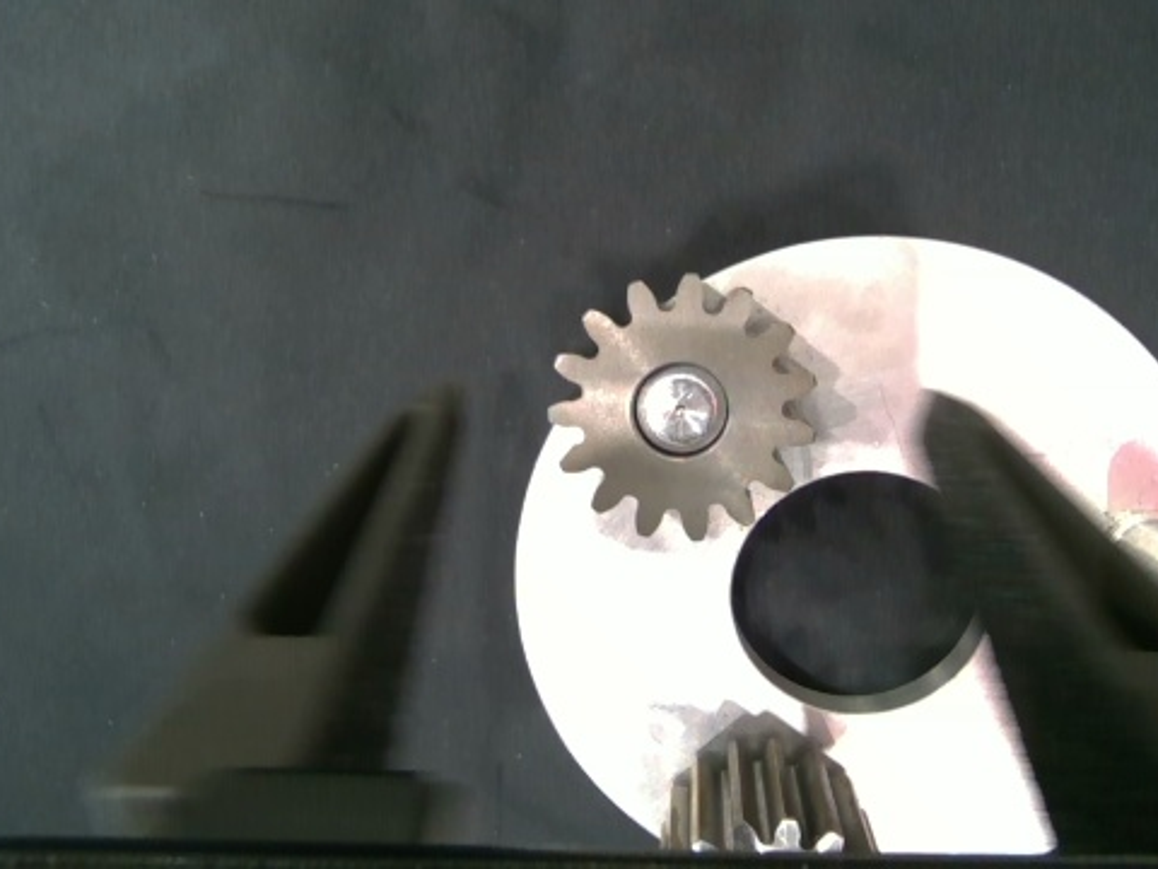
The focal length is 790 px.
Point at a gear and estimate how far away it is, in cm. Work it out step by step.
Position in the image: (691, 382)
Edge pixels: (673, 510), (695, 275)
Size in the image = √((695 - 673)² + (510 - 275)²) = 236 px
Physical size ≈ 3.6 cm
Distance from the camera = focal length · physical size / size in the image = 790 · 3.6 / 236 = 12.1 cm
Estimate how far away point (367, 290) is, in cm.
15.8
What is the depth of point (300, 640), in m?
0.08
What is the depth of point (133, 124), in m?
0.16
